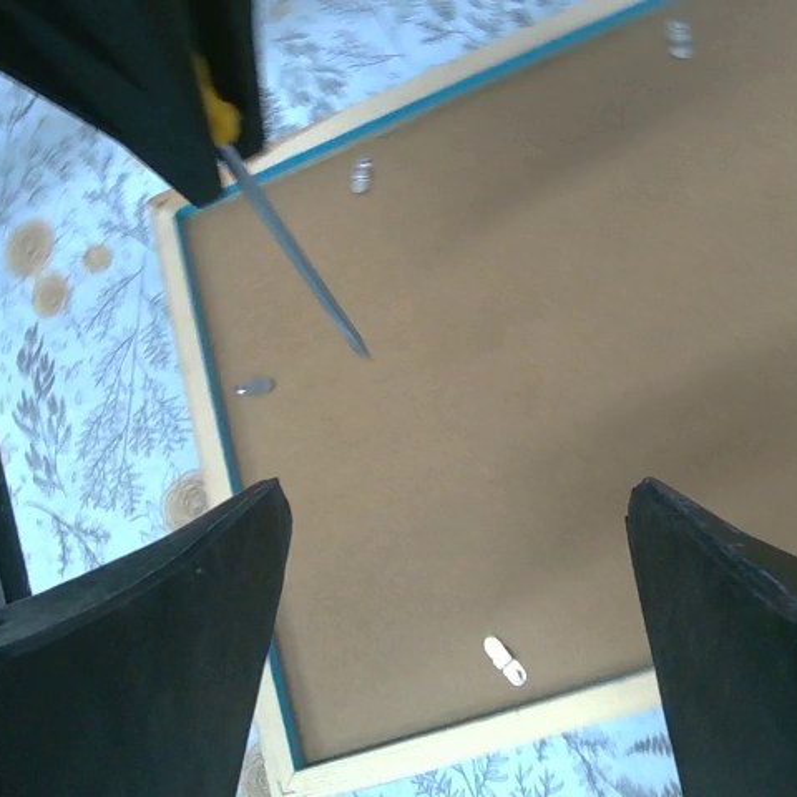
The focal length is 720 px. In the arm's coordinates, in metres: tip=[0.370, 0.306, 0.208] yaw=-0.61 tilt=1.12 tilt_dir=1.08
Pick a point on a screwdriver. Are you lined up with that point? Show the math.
Screwdriver: at (221, 112)
Going straight down, the gripper lands at: (561, 539)
Offset right in the image: about -0.067 m
Offset up in the image: about 0.106 m
Image right, in the arm's axes = (cos(yaw), sin(yaw)) = (cos(-0.61), sin(-0.61)) = (0.820, -0.573)
Image up, in the arm's axes = (-sin(yaw), cos(yaw)) = (0.573, 0.820)
Move = offset right * image right + offset up * image up = -0.067 * (0.820, -0.573) + 0.106 * (0.573, 0.820) = (0.006, 0.125) m
New position = tip + move = (0.370, 0.306) + (0.006, 0.125) = (0.376, 0.431) m
Distance to move = sqrt(0.006^2 + 0.125^2) = 0.125 m
Lined up (within 0.02 m)? 0.125 >= 0.02, so no
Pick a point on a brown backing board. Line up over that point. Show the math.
Brown backing board: at (674, 261)
Going straight down, the gripper lands at: (561, 539)
Offset right in the image: about 0.059 m
Offset up in the image: about 0.132 m
Image right, in the arm's axes = (cos(yaw), sin(yaw)) = (cos(-0.61), sin(-0.61)) = (0.820, -0.573)
Image up, in the arm's axes = (-sin(yaw), cos(yaw)) = (0.573, 0.820)
Move = offset right * image right + offset up * image up = 0.059 * (0.820, -0.573) + 0.132 * (0.573, 0.820) = (0.124, 0.074) m
New position = tip + move = (0.370, 0.306) + (0.124, 0.074) = (0.494, 0.380) m
Distance to move = sqrt(0.124^2 + 0.074^2) = 0.144 m
Lined up to begin with (within 0.02 m)? 0.144 >= 0.02, so no
